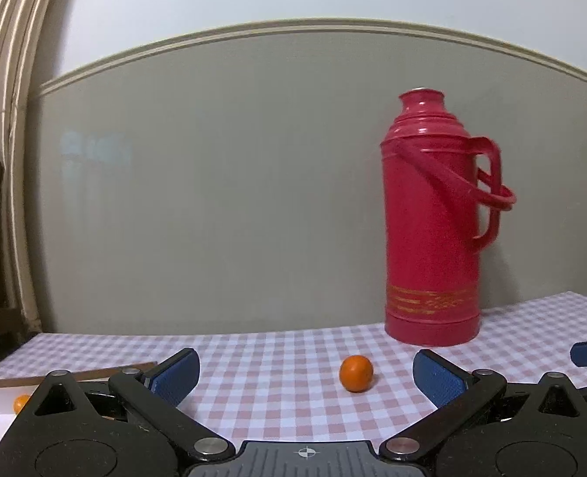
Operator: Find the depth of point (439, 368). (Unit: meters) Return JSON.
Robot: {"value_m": 0.107}
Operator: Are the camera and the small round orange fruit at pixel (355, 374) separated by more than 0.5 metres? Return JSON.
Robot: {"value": false}
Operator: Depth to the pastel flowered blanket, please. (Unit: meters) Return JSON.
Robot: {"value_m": null}
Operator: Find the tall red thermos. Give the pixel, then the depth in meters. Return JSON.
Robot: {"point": [436, 220], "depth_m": 0.389}
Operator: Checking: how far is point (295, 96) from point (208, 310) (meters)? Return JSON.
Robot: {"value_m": 0.399}
